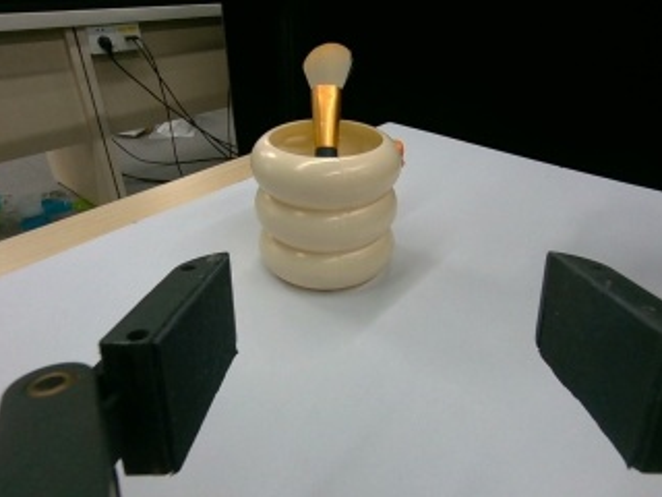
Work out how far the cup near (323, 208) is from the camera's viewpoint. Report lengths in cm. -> Around 28.8 centimeters
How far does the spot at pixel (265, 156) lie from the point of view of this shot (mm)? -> Around 292 millimeters
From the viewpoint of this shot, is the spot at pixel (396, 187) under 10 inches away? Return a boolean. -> False
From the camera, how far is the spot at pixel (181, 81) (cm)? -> Around 174.8 centimeters
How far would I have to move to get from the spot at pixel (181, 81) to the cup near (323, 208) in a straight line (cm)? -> Around 168.3 centimeters
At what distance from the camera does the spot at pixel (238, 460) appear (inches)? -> Around 8.6 inches
